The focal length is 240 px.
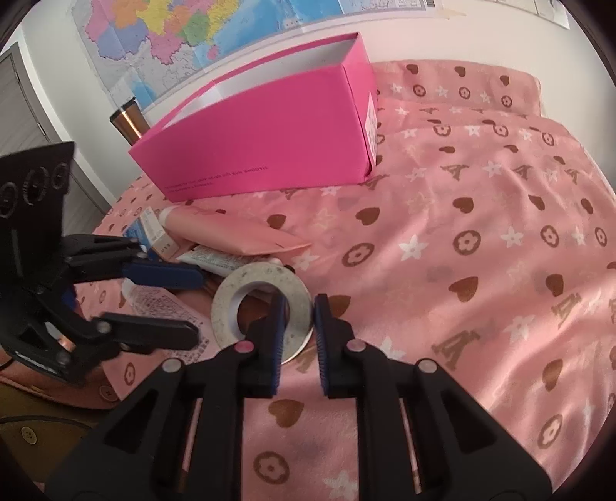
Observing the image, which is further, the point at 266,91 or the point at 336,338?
the point at 266,91

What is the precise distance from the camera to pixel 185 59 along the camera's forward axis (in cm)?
37.5

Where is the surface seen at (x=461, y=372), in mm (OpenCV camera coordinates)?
(80, 64, 83)

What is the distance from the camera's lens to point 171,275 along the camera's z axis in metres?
0.14

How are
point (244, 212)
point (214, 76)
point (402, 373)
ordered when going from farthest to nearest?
1. point (214, 76)
2. point (244, 212)
3. point (402, 373)

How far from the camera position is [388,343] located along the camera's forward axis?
0.11 m

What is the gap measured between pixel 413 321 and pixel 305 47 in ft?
1.29

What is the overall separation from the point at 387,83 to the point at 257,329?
0.39 meters

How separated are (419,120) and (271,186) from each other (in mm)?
201

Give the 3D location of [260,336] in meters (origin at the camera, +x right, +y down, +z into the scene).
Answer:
(-0.015, 0.036, 0.085)

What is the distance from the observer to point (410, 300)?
0.387 ft

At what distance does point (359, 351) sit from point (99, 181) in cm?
167.1

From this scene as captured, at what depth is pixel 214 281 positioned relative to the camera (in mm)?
170

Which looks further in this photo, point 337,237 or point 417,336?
point 337,237

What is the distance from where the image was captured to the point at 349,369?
72 millimetres

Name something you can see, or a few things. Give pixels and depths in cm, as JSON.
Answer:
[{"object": "pink box", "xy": [269, 142], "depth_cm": 18.8}, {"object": "pink bedspread", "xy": [481, 231], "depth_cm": 12.7}]

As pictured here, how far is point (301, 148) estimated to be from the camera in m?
0.19

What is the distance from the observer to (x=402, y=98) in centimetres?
29.2
